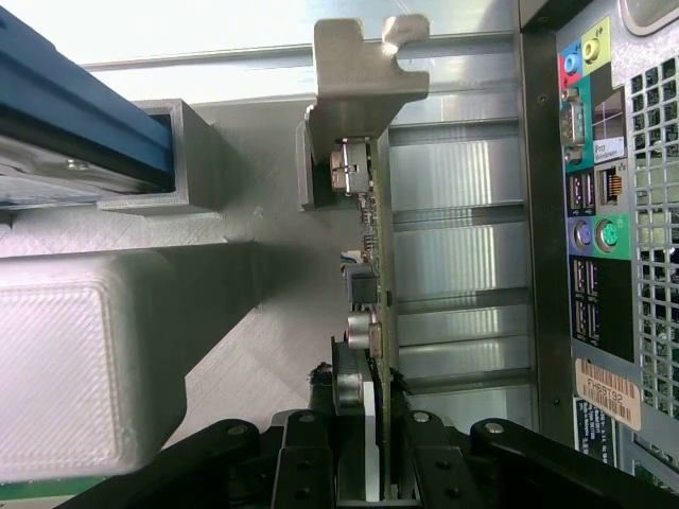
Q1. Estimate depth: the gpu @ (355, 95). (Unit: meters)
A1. Roughly 0.091 meters.

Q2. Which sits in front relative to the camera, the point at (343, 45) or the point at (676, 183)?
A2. The point at (343, 45).

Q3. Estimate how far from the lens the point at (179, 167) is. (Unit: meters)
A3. Roughly 0.151 meters.

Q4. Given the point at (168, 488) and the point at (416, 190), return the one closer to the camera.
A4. The point at (168, 488).

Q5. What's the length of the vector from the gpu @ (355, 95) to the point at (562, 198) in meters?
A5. Roughly 0.131 meters.

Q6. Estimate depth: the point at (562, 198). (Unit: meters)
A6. Roughly 0.182 meters.

